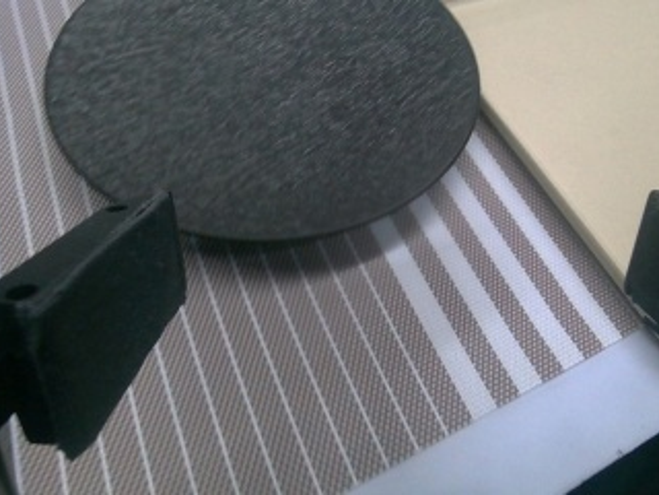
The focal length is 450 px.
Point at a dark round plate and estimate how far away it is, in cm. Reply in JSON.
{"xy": [279, 108], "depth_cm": 22.7}
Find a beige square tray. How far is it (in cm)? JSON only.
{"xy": [647, 93], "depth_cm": 26.9}
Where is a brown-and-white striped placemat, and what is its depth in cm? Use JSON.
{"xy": [349, 343], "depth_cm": 18.5}
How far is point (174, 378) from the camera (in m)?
0.171
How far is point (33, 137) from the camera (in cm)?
21.7
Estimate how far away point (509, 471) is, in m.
0.168
